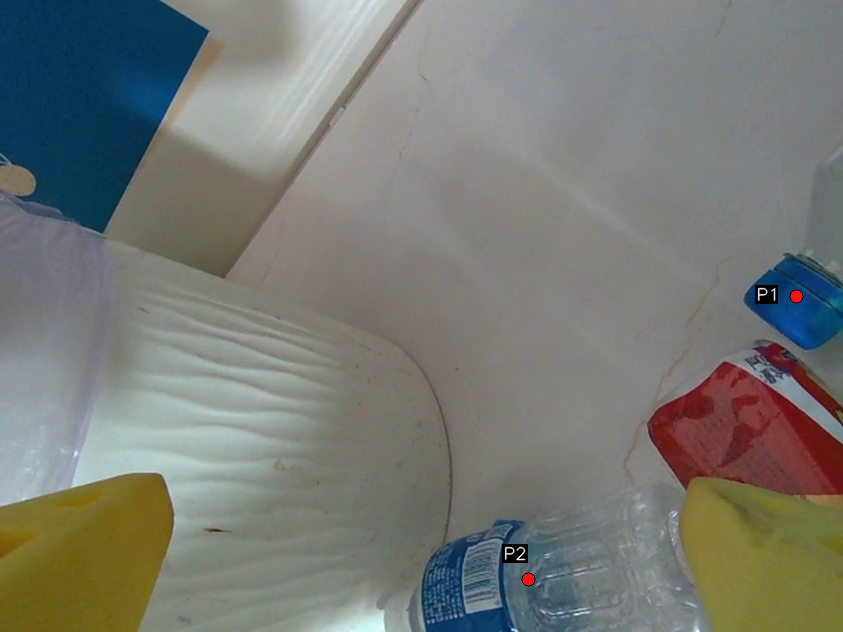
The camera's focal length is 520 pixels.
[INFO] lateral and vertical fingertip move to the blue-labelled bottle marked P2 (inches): right by 1.7, then down by 4.6
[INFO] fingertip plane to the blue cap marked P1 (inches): 3.7
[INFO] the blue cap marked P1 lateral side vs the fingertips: right
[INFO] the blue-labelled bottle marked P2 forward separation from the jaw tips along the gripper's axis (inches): 2.8
